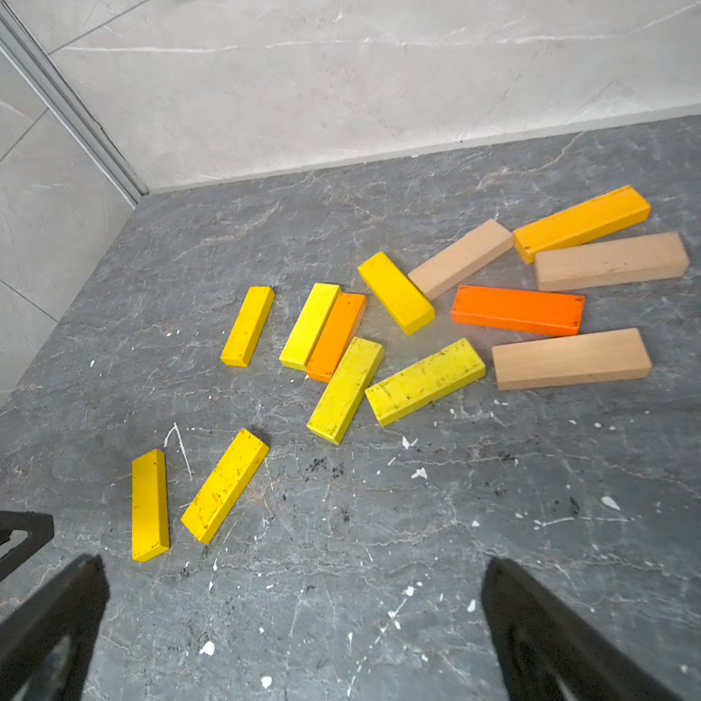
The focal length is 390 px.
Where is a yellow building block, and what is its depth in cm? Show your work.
Position in the image: (337, 405)
Edge pixels: (321, 437), (370, 341)
Apparent size = sqrt((370 - 321)^2 + (437 - 341)^2) = 108 px
Real size ≈ 9.0 cm
Depth = focal length * real size / apparent size = 390 * 9.0 / 108 = 32.5 cm
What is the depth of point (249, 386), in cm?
40.1
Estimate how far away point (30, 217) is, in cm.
63.8
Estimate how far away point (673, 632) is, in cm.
20.2
